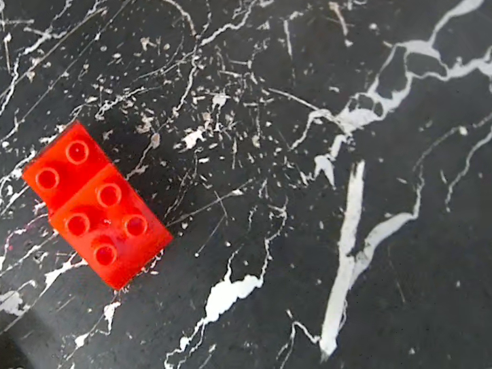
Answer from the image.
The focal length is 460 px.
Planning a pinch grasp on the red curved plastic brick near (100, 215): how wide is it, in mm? About 31 mm, judging by the image.
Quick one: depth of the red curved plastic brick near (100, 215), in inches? Estimated at 7.2 in.
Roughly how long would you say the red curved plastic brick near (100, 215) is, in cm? I'd put the red curved plastic brick near (100, 215) at 6.2 cm.
